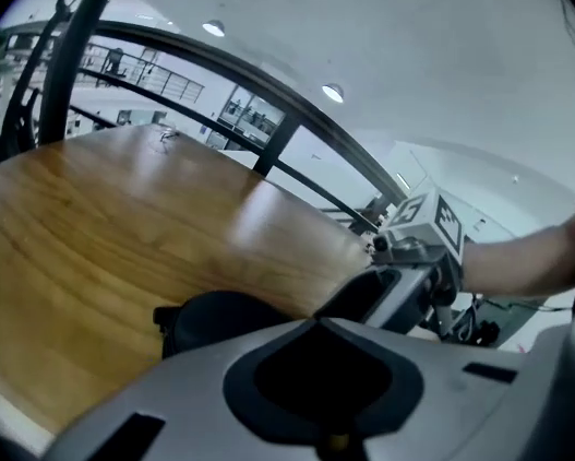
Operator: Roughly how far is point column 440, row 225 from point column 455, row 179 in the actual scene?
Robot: 4.72 m
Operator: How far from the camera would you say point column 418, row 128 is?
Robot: 1.93 m
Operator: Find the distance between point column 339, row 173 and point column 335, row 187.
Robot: 0.21 m
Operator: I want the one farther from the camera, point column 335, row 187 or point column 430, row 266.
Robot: Point column 335, row 187
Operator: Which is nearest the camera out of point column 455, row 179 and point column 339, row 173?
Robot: Point column 339, row 173
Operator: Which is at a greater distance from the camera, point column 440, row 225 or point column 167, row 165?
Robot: Point column 167, row 165
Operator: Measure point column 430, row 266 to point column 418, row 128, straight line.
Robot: 3.18 m
